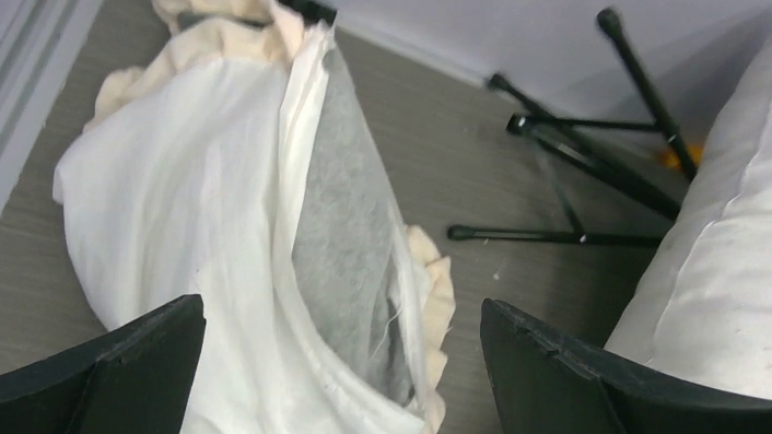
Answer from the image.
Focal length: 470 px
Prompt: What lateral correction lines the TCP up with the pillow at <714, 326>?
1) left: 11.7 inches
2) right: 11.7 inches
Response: 2

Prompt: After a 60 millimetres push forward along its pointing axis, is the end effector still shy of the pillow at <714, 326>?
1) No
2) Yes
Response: 2

